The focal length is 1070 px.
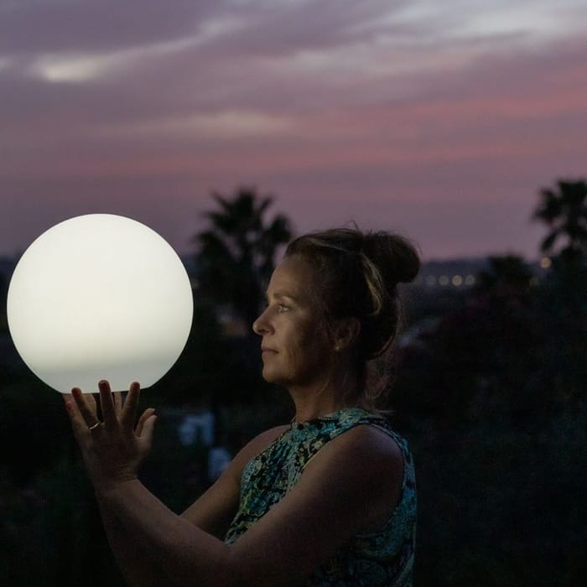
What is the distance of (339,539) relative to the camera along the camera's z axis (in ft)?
6.36

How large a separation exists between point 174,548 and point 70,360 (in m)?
0.42

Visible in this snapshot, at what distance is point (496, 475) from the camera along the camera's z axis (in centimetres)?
771

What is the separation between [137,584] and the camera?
2.10 m

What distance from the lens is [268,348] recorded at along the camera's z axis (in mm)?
2176

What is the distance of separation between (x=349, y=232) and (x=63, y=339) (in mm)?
652

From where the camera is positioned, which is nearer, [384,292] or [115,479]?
[115,479]

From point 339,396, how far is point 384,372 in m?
0.25

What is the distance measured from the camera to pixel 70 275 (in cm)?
202

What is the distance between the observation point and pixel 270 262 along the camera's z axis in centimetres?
2656

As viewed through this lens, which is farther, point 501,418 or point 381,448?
point 501,418

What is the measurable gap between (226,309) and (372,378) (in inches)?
966

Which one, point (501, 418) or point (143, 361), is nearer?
point (143, 361)

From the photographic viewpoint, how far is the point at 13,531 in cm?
697

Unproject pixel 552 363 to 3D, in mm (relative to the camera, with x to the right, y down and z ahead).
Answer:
(2916, 789, 12008)

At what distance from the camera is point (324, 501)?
6.30 feet

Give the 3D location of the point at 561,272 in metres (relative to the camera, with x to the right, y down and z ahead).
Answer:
(2.97, -0.24, 11.81)

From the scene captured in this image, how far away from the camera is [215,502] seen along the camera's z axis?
2.34 meters

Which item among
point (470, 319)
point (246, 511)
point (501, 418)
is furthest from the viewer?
point (470, 319)

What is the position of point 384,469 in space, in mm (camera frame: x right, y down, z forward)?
(172, 332, 2014)

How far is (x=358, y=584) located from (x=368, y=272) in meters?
0.63

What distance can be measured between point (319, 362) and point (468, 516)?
208 inches

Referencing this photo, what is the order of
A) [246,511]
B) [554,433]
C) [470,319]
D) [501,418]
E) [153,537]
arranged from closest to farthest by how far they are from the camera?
[153,537], [246,511], [554,433], [501,418], [470,319]
